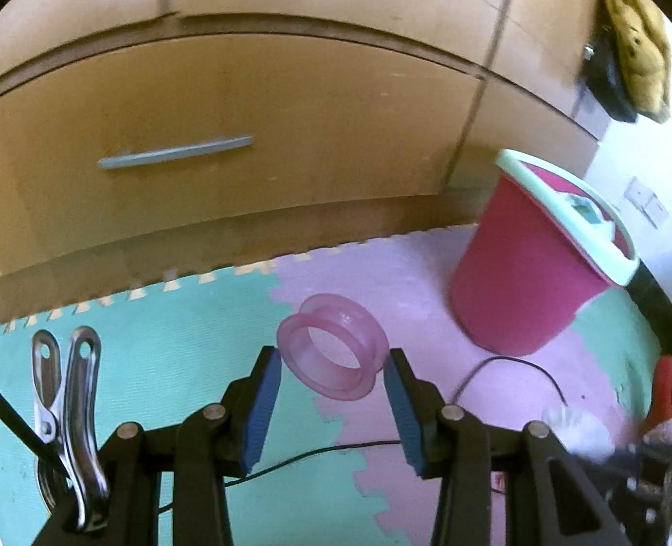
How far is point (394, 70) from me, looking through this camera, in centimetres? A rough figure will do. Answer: ~28 centimetres
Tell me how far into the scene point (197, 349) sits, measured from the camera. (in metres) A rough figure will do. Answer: ~0.33 metres
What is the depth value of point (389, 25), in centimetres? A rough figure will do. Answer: ~23 centimetres
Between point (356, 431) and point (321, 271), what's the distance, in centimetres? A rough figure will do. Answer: ~24 centimetres
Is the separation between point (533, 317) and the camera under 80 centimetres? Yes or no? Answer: yes
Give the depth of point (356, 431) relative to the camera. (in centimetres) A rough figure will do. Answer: ~30 centimetres
